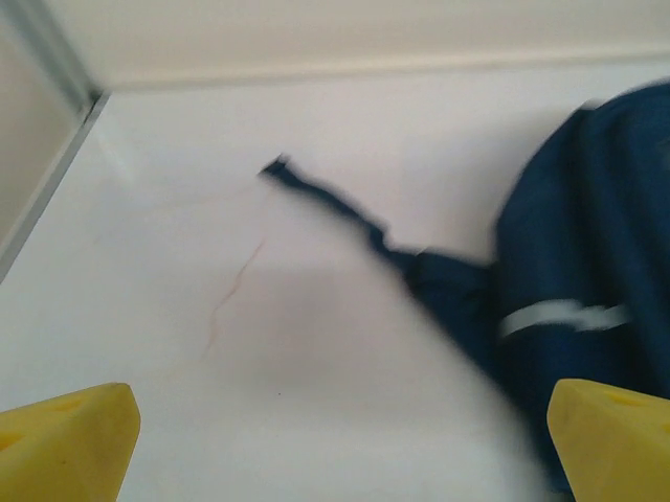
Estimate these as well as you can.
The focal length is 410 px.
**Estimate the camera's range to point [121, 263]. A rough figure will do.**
About 31 centimeters.

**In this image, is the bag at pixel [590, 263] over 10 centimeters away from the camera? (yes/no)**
Yes.

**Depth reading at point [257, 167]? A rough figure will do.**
About 36 centimeters.

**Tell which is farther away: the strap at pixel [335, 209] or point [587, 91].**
Point [587, 91].

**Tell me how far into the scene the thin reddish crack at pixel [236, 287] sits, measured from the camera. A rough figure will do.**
About 29 centimeters.

